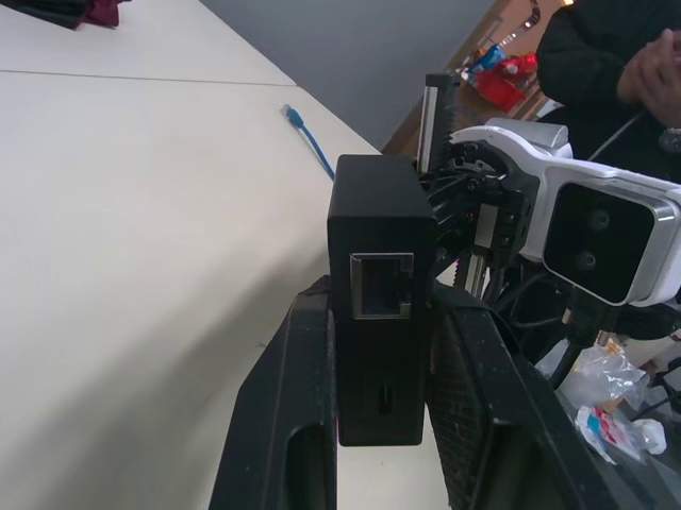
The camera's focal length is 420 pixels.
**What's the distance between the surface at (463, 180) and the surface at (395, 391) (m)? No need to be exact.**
Around 0.09 m, point to point.

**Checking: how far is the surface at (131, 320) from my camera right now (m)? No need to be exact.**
0.20 m from the camera.

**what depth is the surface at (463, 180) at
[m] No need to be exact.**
Estimated at 0.16 m.

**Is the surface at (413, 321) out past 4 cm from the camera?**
Yes

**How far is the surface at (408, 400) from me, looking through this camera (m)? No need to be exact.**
It's roughly 0.09 m from the lens.

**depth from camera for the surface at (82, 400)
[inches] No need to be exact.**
About 6 in from the camera.

